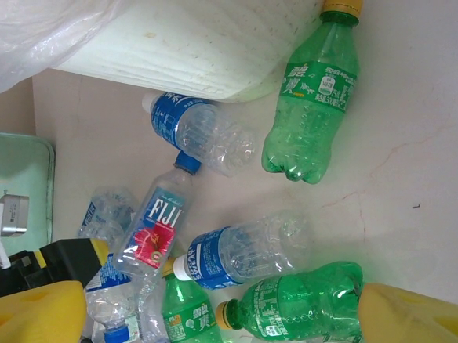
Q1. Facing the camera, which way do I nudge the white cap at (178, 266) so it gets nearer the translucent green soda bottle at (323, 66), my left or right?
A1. left

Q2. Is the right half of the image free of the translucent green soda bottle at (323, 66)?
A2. no

